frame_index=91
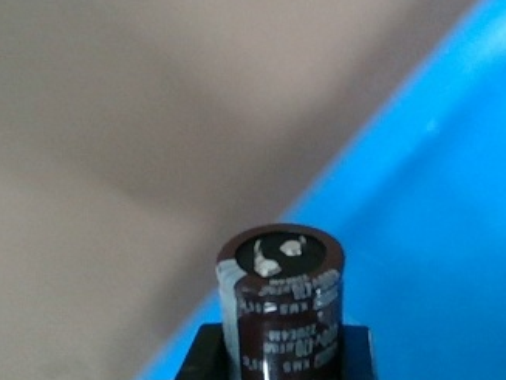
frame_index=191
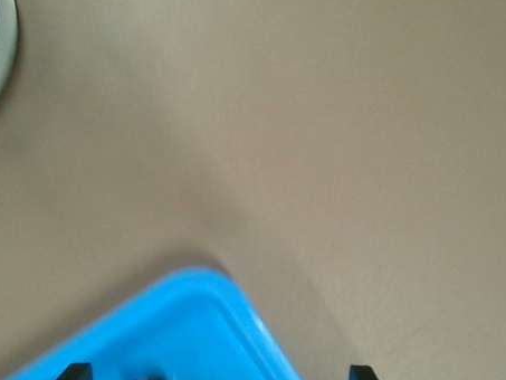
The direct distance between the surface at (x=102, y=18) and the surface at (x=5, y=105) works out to 0.088 meters.
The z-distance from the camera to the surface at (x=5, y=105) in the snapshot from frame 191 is 0.294 meters.
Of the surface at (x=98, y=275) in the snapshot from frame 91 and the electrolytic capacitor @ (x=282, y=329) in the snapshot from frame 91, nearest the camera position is the electrolytic capacitor @ (x=282, y=329) in the snapshot from frame 91.
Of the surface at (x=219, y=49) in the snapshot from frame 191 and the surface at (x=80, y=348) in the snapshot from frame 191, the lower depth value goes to the surface at (x=80, y=348) in the snapshot from frame 191.
